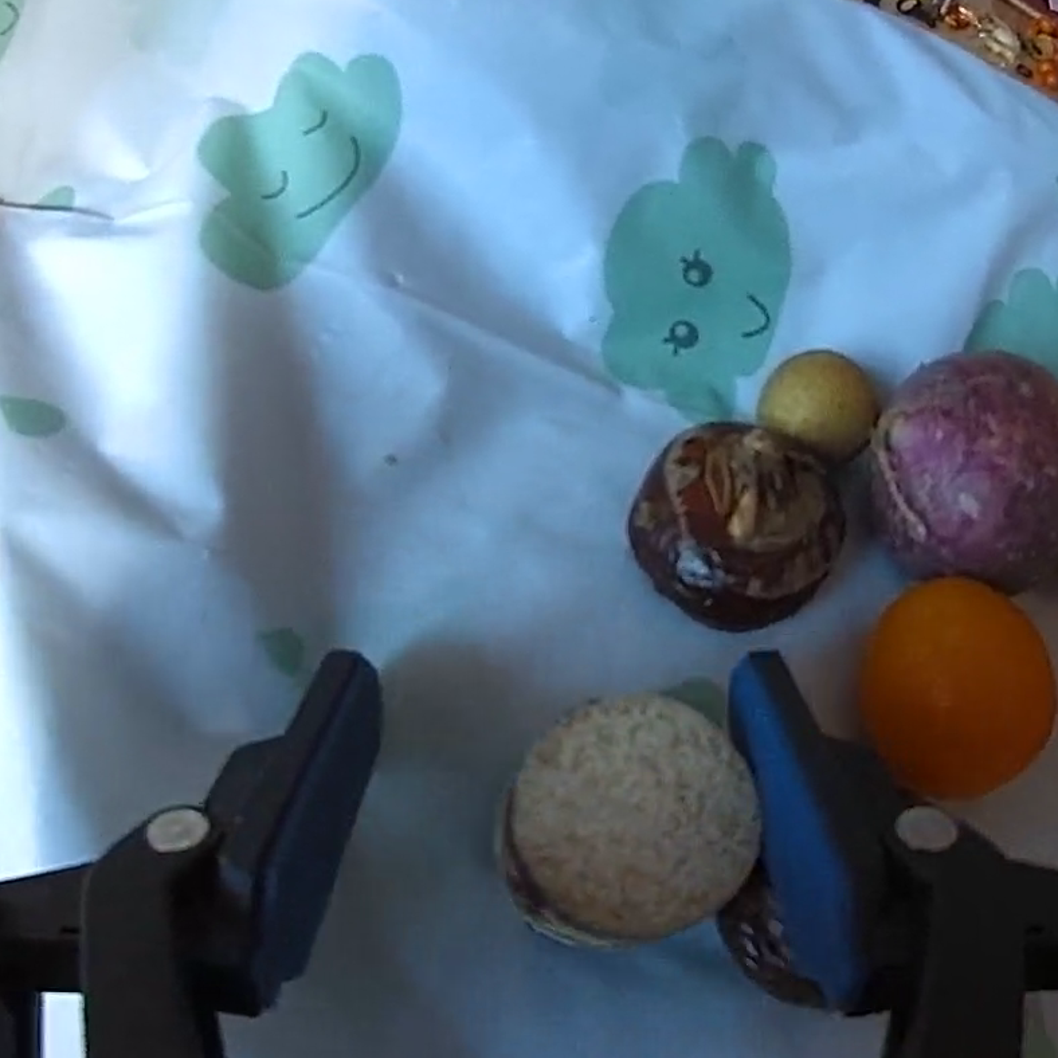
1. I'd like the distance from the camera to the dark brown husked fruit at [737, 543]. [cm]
13.5 cm
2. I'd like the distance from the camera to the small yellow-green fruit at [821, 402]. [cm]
15.9 cm
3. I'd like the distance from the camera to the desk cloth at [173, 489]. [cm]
12.1 cm
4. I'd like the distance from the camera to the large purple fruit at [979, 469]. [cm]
13.3 cm
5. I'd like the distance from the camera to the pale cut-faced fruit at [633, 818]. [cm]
9.4 cm
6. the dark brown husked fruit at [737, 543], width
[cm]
3.7 cm
